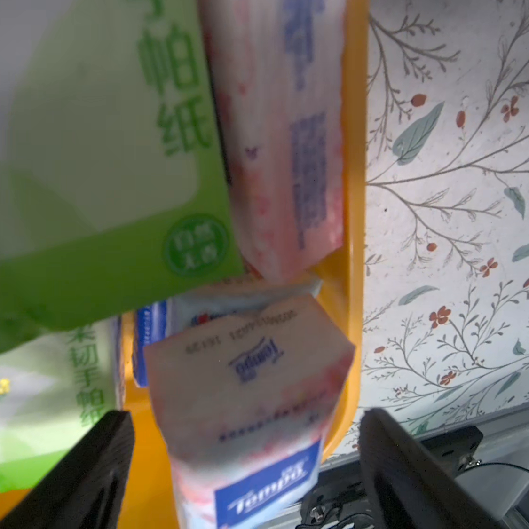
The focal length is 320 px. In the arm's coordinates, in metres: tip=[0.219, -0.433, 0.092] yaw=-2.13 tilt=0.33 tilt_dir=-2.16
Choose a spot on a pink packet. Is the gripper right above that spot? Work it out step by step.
Pink packet: at (248, 379)
Where the gripper would land: (241, 426)
Gap right in the picture ≈ 0.000 m
Gap up in the picture ≈ 0.027 m
Picture right, in the arm's axes = (cos(yaw), sin(yaw)) = (cos(-2.13), sin(-2.13)) = (-0.531, -0.848)
Picture up, in the arm's axes = (-sin(yaw), cos(yaw)) = (0.848, -0.531)
Move = gap right × picture right + gap up × picture up = 0.000 × (-0.531, -0.848) + 0.027 × (0.848, -0.531) = (0.023, -0.014) m
Target = tip + move = (0.219, -0.433) + (0.023, -0.014) = (0.242, -0.447) m
Length of the move = √(0.023² + (-0.014)²) = 0.027 m
Lined up (within 0.02 m)? 0.027 ≥ 0.02, so no
